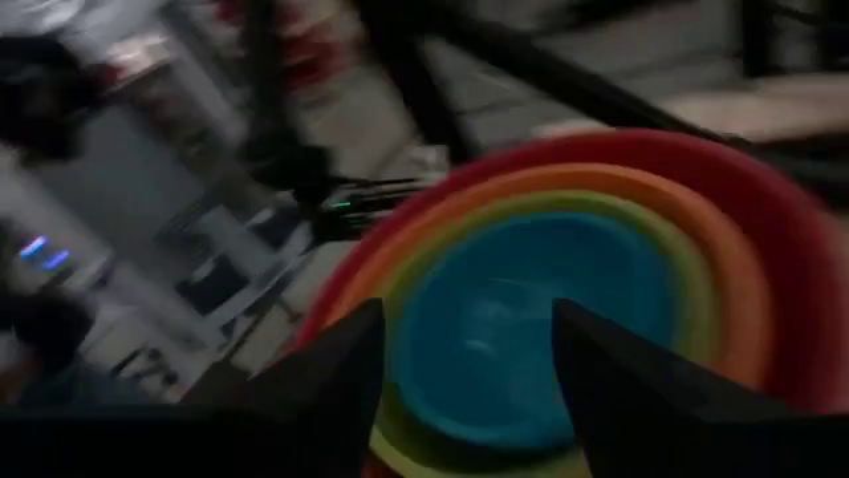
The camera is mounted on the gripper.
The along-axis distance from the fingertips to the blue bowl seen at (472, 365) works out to 8 cm.
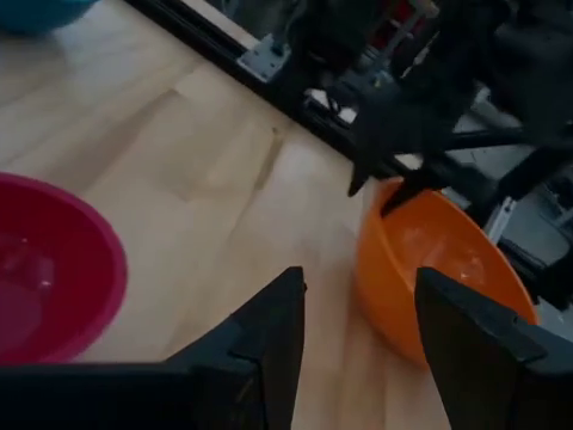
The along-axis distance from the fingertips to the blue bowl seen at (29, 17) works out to 28 cm.
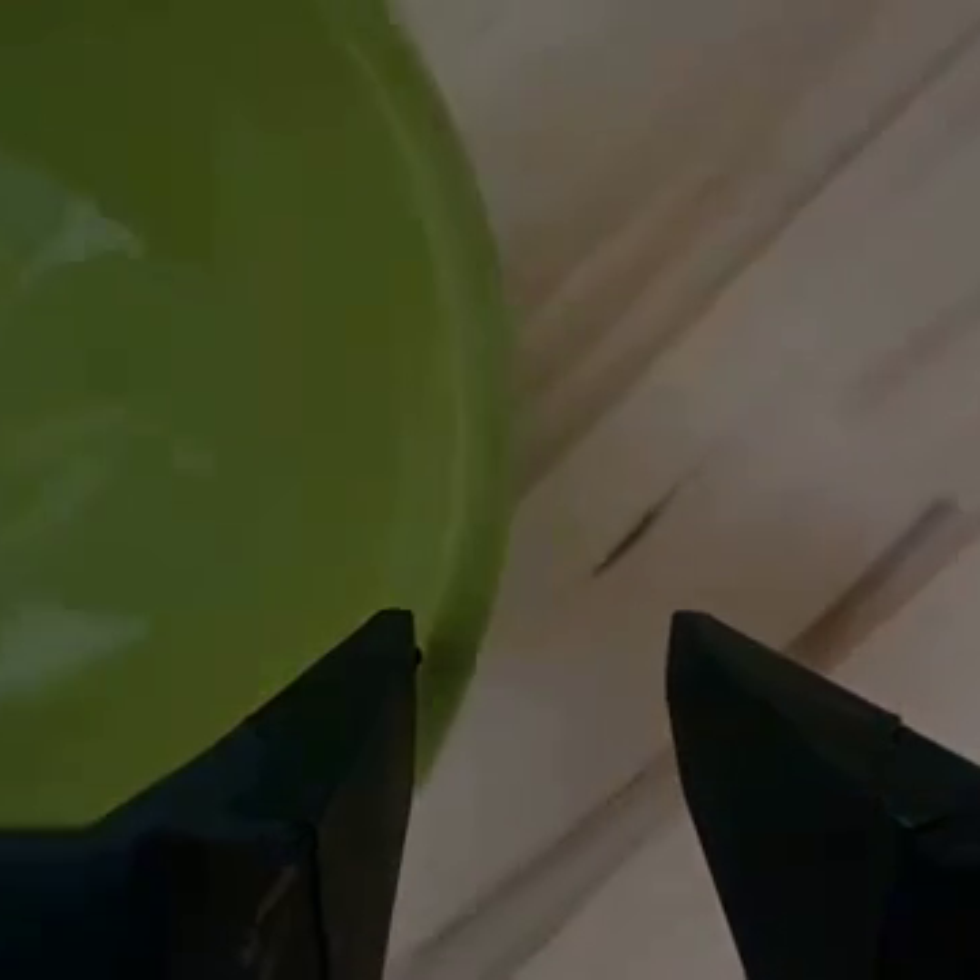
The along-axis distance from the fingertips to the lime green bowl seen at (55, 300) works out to 8 cm.
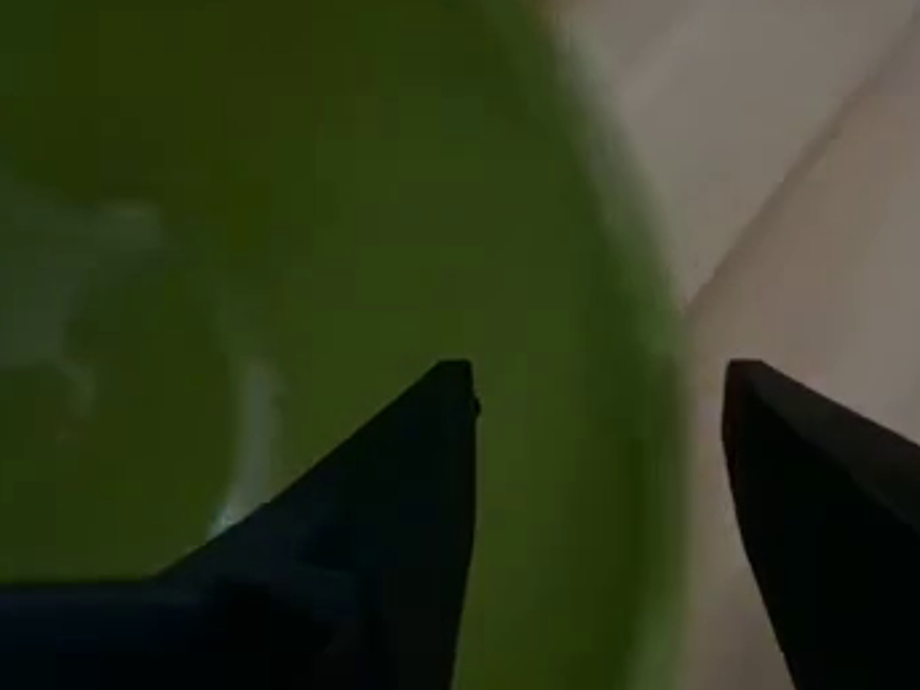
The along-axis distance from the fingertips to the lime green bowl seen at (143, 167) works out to 8 cm.
